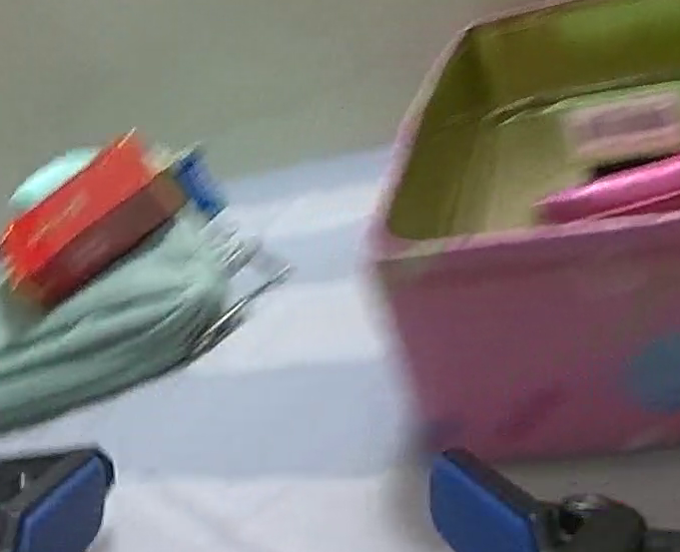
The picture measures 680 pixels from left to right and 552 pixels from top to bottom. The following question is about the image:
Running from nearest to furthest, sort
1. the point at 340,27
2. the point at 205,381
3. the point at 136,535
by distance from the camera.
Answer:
1. the point at 136,535
2. the point at 205,381
3. the point at 340,27

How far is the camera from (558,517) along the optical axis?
0.318 ft

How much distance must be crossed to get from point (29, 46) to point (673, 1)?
45.2cm

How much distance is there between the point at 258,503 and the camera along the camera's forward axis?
0.25 m

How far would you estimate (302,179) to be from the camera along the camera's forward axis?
1.704 feet

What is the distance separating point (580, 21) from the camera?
395mm

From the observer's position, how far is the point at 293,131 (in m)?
0.50

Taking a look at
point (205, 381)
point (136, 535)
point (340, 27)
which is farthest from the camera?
point (340, 27)

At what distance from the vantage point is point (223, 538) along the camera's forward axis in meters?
0.24

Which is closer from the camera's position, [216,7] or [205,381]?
[205,381]

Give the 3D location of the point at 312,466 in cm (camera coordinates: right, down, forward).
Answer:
(-0.9, 6.7, 25.9)

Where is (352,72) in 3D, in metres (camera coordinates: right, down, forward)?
(0.009, -0.129, 0.467)

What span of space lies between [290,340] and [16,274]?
0.15 meters

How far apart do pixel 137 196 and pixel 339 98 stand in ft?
0.55

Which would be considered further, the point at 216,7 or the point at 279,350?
the point at 216,7

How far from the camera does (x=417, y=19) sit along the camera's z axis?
0.43 metres

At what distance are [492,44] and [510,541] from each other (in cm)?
36.7

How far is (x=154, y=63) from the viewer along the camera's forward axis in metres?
0.50

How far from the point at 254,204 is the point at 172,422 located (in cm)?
22.9

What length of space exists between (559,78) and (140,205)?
24.4 centimetres

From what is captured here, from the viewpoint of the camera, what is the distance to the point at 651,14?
37.9 cm

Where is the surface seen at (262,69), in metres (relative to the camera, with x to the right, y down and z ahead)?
(-0.050, -0.137, 0.484)

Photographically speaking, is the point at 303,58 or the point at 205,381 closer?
the point at 205,381
